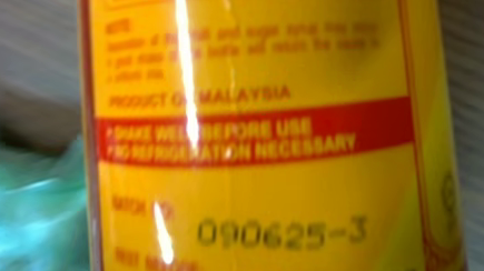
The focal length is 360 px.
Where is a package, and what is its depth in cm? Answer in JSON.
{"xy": [274, 180], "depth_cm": 5.2}
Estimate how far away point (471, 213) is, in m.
0.096
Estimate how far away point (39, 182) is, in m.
0.088
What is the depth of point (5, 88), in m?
0.111
